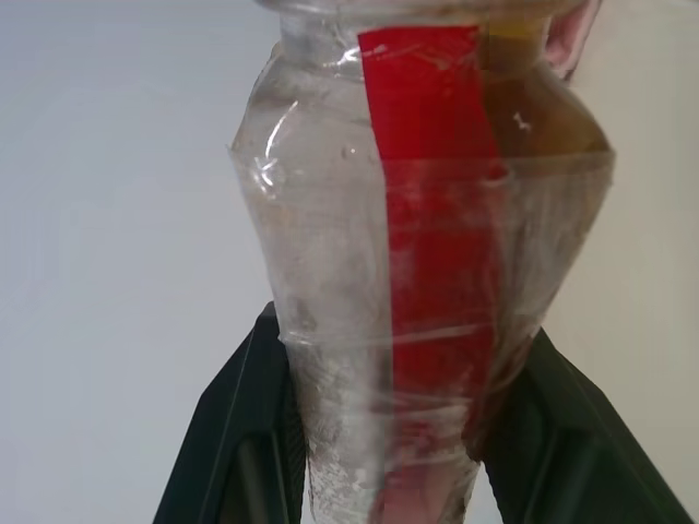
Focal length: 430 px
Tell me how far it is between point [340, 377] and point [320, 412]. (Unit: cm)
1cm.
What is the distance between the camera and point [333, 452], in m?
0.07m.
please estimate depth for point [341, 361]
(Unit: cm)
6cm.
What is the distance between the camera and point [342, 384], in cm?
6cm.
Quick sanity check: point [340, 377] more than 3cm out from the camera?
Yes.
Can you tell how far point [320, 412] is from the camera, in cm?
7cm.
